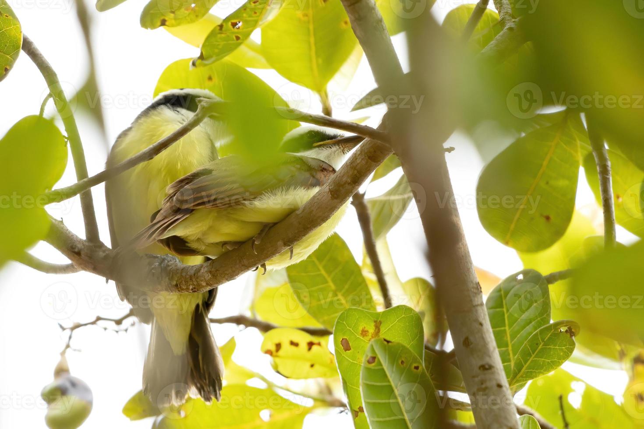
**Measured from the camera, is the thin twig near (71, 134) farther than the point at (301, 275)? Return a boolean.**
false

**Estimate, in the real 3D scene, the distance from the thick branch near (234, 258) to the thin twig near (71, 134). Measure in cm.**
11.1 centimeters

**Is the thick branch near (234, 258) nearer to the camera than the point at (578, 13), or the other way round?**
the point at (578, 13)

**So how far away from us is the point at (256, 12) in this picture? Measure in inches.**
17.0 inches

